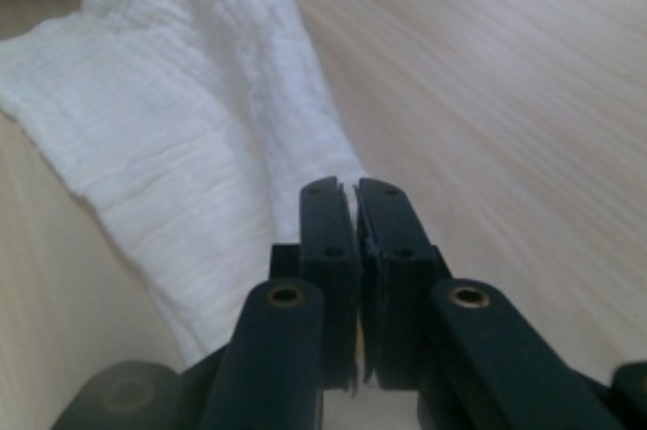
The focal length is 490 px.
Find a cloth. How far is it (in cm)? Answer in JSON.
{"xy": [161, 88], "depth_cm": 23.6}
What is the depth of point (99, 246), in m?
0.19
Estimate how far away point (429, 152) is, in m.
0.20
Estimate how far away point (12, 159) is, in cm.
22.3
